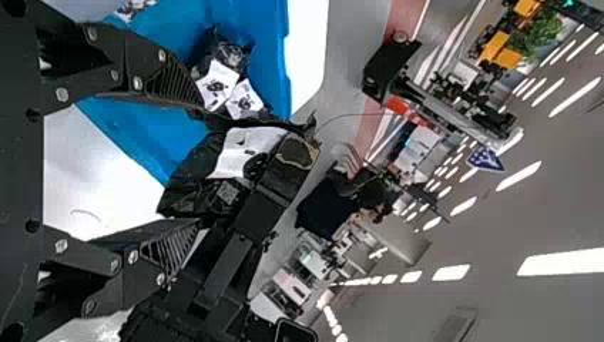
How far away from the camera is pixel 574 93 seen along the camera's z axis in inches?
234.90

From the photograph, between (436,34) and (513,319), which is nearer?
(513,319)

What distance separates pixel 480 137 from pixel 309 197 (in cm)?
253.3

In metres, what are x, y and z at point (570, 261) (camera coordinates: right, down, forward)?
(2.548, 0.873, 2.902)

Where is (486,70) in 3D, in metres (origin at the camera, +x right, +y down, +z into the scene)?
(5.168, -2.793, 8.584)

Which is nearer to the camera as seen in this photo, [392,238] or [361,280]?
[392,238]

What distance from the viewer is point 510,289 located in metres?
3.452

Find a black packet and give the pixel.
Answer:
(195, 178)

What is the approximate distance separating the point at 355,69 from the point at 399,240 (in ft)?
16.829

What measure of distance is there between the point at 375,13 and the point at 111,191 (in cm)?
266.0

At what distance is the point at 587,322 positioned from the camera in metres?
2.419

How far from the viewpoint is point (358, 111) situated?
4.104 meters

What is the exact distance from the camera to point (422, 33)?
402.0cm

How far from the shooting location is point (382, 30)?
2919 mm

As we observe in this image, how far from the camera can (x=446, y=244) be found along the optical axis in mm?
5935

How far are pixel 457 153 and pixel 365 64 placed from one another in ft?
24.417

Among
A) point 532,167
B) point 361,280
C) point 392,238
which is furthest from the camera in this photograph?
point 361,280

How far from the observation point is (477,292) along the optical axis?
392.8 cm
